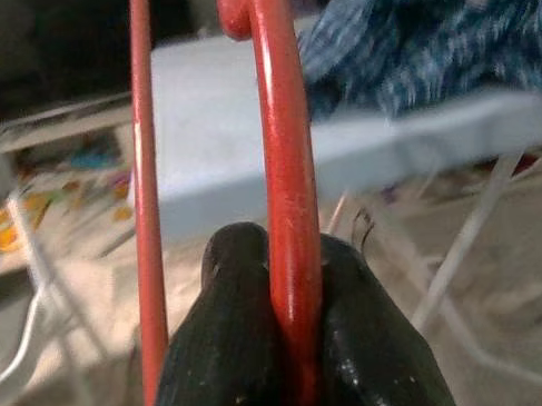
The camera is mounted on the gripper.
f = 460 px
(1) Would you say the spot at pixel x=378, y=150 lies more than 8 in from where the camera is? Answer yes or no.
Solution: yes
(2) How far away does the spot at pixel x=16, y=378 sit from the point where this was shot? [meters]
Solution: Its depth is about 0.690 m.
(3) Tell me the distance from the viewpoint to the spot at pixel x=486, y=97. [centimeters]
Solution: Approximately 41.7 cm.
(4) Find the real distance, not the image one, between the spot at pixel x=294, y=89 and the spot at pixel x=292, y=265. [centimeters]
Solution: About 2.9 cm, straight-line.
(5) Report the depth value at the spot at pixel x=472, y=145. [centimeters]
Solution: About 40.0 cm from the camera.
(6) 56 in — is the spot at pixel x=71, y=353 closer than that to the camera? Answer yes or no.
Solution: yes
